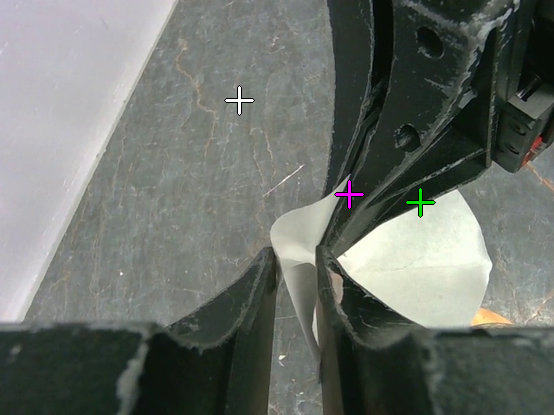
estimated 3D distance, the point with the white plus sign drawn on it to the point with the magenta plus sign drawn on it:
47.4 centimeters
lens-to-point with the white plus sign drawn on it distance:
57.5 centimeters
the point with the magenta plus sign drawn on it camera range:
13.6 centimeters
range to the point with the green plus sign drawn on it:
15.6 centimeters
